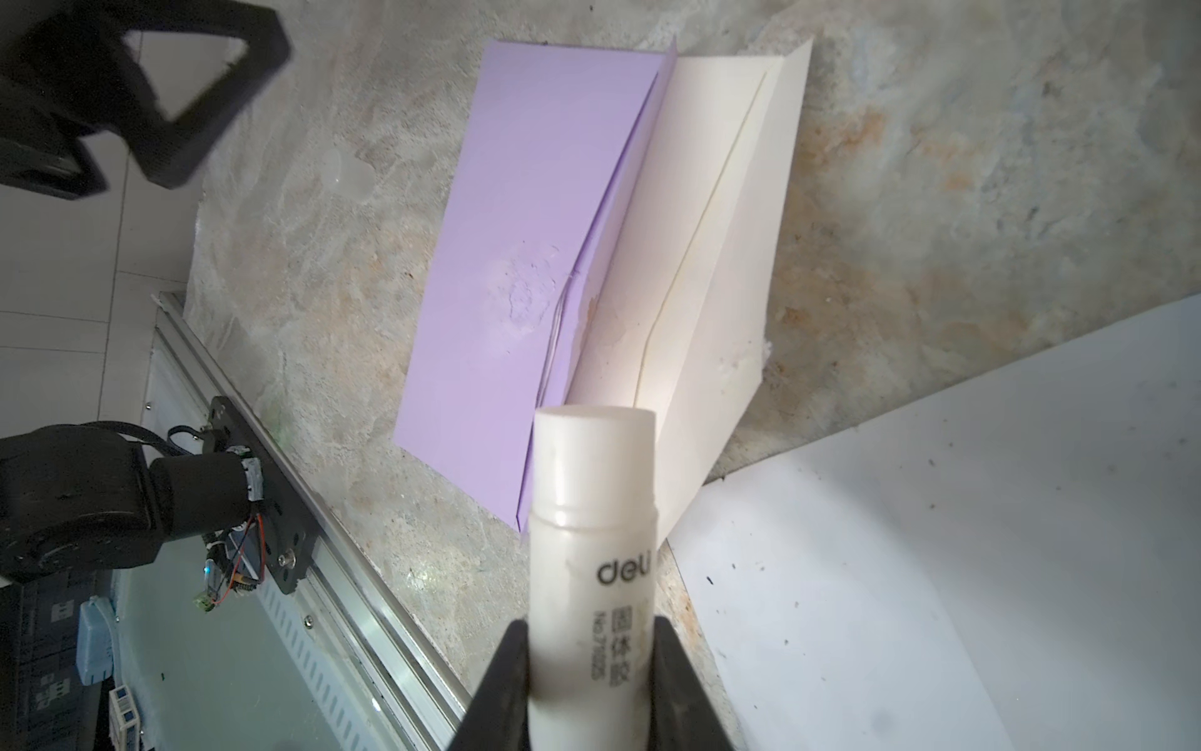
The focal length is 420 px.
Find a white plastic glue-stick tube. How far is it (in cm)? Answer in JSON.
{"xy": [582, 624], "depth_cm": 6.6}
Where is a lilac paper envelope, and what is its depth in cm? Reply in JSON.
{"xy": [565, 107], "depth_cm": 20.6}
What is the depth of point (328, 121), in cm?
32.3
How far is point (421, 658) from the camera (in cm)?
27.6
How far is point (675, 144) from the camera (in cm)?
18.2
